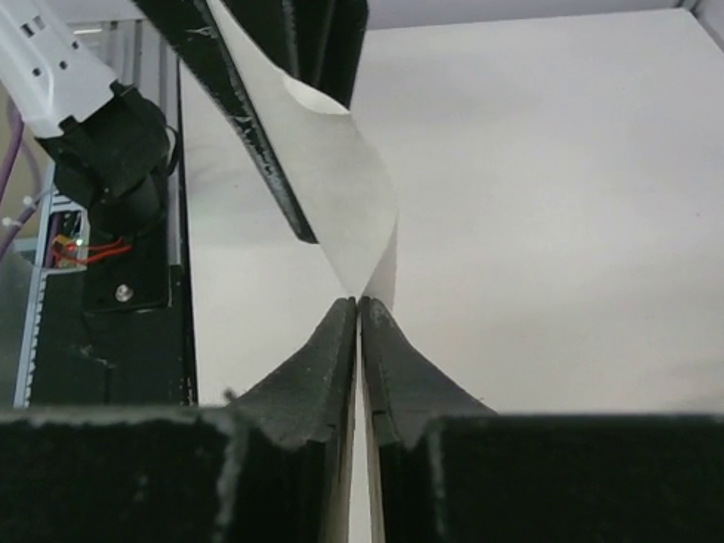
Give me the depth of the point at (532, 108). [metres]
0.671m.

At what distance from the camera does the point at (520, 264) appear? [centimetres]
55.7cm.

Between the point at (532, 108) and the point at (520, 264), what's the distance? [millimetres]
222mm.

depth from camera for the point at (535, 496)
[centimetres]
3.1cm.

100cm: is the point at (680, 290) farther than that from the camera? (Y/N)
N.

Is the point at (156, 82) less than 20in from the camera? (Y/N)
N.

